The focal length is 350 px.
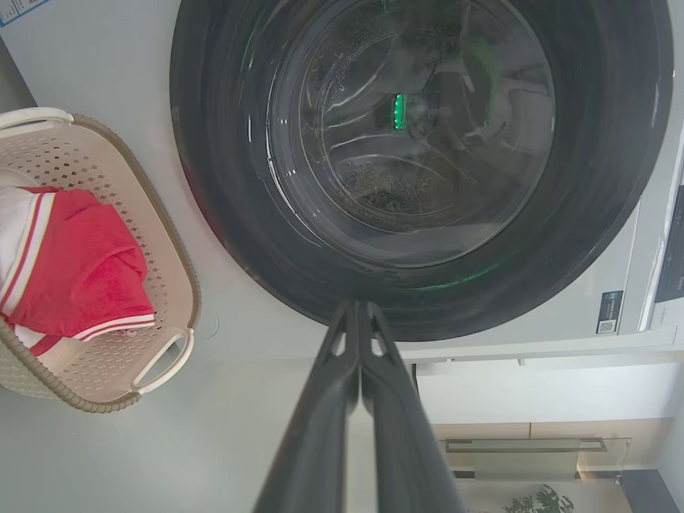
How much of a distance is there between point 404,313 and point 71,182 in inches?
16.47

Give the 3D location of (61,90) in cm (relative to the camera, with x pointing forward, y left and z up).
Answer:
(40.4, 32.1, 19.0)

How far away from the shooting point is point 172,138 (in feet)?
1.403

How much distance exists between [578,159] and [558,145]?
0.086 feet

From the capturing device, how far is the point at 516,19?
0.335 metres

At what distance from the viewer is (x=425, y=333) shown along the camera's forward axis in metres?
0.420

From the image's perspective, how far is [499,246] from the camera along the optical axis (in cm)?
39.4

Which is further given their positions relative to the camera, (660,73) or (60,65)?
(60,65)

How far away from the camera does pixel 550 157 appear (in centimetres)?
36.1

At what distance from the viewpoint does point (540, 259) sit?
37.4cm

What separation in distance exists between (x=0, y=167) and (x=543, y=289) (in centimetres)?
56.0

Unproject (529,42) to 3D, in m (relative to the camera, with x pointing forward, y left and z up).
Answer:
(0.338, -0.184, 0.210)

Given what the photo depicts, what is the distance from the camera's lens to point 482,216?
40.3 cm

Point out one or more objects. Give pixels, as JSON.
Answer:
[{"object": "door", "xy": [423, 164]}]

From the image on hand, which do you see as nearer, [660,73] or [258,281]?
[660,73]

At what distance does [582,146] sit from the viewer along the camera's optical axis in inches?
13.09

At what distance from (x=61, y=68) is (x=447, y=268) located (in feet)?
1.629
